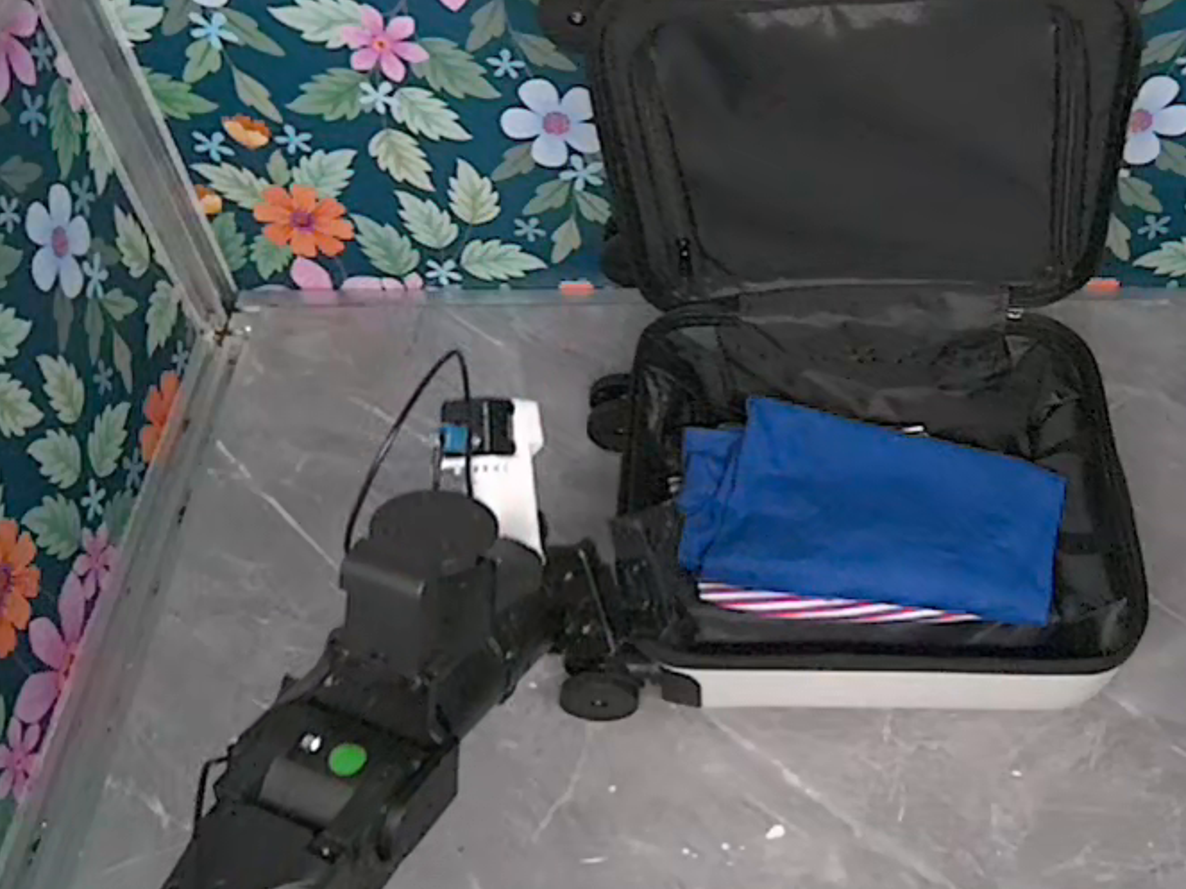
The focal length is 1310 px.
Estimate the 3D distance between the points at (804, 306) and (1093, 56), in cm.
30.5
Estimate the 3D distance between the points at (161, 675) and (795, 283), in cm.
57.5
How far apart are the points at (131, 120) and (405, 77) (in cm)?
22.6
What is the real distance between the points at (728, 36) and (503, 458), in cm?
36.6
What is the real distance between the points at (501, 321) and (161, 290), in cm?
30.5
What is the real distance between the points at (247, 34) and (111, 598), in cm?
47.0
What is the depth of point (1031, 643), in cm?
99.3
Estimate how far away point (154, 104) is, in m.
1.094
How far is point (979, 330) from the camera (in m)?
1.069
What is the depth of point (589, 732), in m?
0.951
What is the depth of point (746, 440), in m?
1.008
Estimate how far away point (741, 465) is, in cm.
100.3
